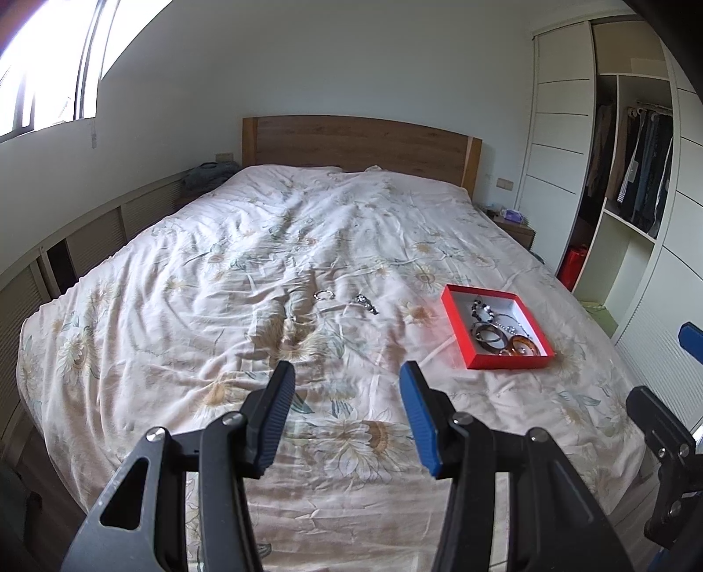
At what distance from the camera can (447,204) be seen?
4.753 feet

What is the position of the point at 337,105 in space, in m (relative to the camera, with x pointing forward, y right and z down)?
(1.659, -0.082, -1.430)

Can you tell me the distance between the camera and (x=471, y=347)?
41.3cm

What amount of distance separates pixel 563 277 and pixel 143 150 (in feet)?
9.694

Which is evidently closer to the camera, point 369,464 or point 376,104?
point 369,464

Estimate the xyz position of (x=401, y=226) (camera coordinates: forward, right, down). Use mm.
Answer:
(980, 202, -261)

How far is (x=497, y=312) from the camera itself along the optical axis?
0.565m

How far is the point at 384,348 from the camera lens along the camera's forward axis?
452mm

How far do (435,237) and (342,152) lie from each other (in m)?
1.286

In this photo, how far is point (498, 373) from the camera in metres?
0.407

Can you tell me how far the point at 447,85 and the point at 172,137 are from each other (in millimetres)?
2093

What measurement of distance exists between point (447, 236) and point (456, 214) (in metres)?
0.461

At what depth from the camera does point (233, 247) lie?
72.4 centimetres

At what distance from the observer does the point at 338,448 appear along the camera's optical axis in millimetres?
286

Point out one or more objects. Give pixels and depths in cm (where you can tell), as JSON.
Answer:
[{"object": "floral bedspread", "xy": [264, 264], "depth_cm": 64.1}, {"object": "wooden headboard", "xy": [360, 145], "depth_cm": 179.2}, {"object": "red box", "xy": [457, 328], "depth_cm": 47.7}, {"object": "open wardrobe", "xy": [633, 176]}, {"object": "nightstand", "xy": [514, 227], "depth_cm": 174.9}, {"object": "amber bangle", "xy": [523, 346]}]

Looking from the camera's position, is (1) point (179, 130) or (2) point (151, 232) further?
(1) point (179, 130)

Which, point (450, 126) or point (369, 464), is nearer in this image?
point (369, 464)

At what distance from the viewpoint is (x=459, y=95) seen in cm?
154.5
